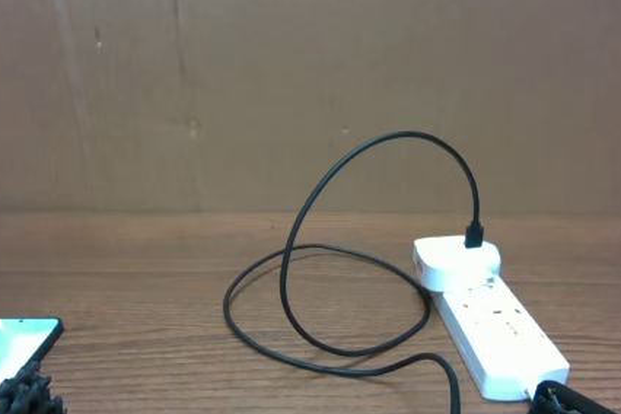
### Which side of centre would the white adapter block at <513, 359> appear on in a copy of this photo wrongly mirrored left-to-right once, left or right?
left

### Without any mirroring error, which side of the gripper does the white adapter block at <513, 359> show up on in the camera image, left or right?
right

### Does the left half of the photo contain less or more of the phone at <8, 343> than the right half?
more

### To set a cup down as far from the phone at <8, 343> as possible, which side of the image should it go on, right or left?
right

